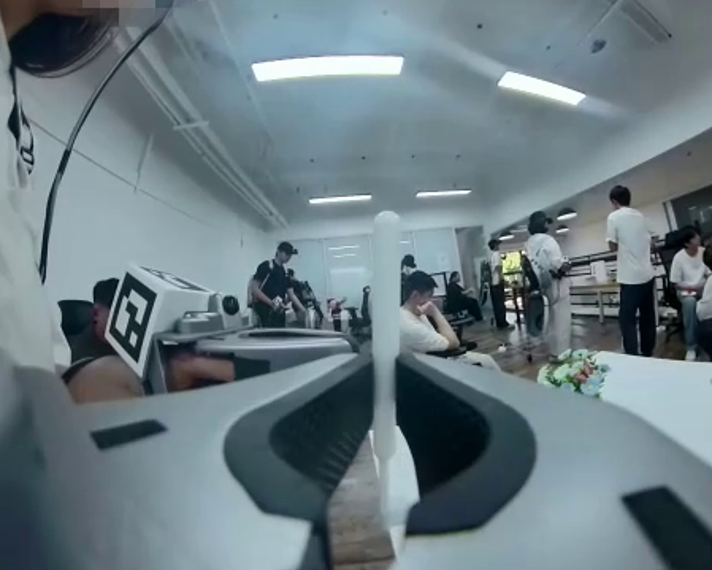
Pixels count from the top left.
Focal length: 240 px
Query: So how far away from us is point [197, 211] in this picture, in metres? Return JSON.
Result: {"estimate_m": 2.876}
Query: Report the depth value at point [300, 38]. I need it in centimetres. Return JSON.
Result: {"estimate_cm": 166.9}
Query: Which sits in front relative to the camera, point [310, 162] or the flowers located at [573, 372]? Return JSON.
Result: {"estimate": "flowers located at [573, 372]"}
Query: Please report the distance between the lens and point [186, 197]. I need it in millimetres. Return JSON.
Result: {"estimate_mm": 2627}
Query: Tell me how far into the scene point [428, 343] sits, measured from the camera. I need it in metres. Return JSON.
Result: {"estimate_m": 1.562}
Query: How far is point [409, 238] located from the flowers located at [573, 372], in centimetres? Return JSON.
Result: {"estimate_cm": 526.3}
